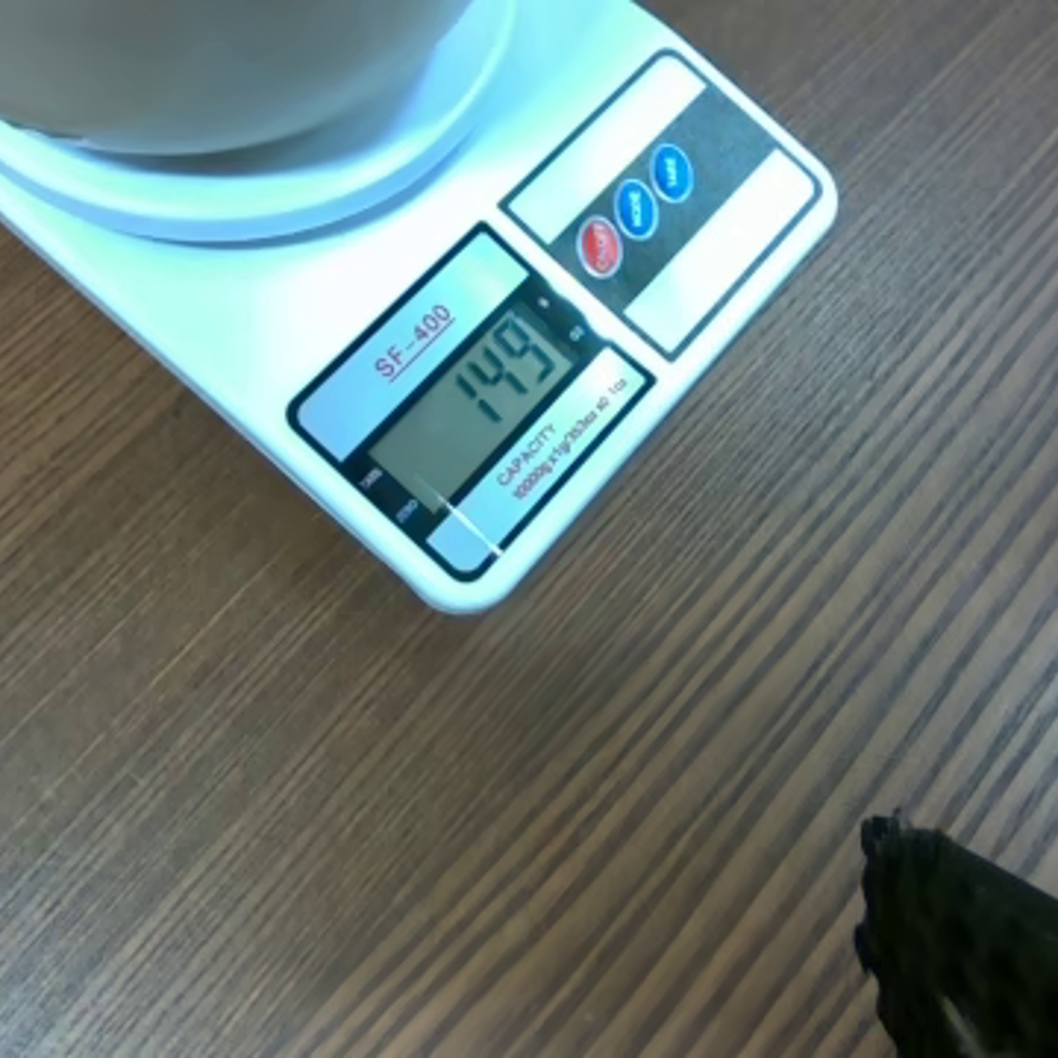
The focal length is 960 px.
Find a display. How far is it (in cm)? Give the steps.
Pixel: (509, 368)
Opposite edges: (440, 373), (506, 436)
Size in pixels = sqrt((506 - 440)^2 + (436 - 373)^2) = 91 px
Actual size ≈ 2.0 cm
Depth = focal length * actual size / size in pixels = 960 * 2.0 / 91 = 21.1 cm
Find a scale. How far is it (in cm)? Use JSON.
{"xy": [445, 283], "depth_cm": 21.8}
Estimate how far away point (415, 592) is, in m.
0.205
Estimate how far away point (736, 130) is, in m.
0.238
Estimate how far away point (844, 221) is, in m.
0.256
